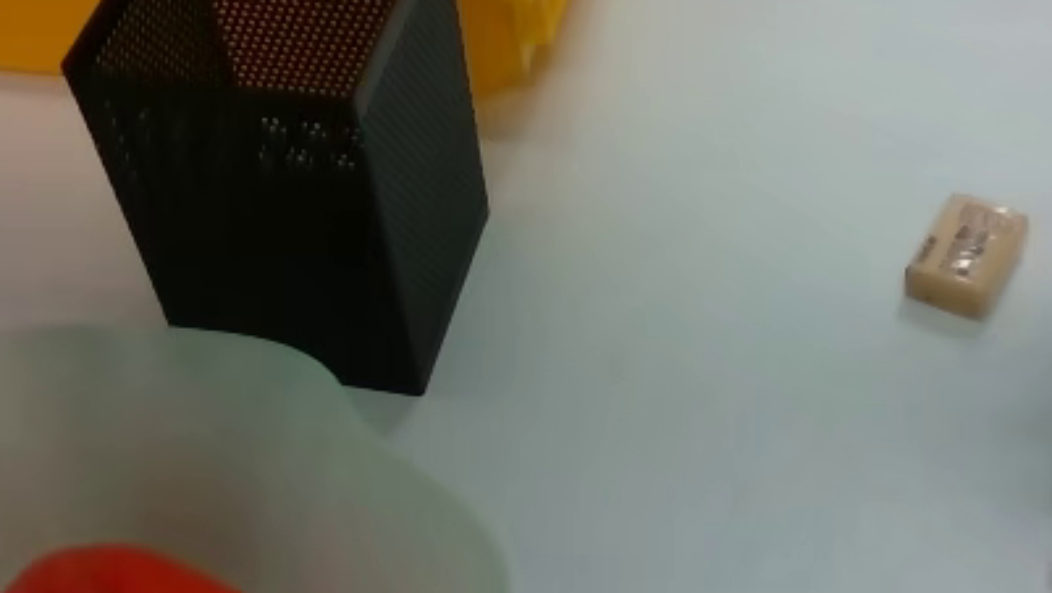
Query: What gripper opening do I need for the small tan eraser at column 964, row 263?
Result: That'd be about 2.4 cm.
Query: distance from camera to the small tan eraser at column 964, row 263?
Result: Estimated at 42.5 cm.
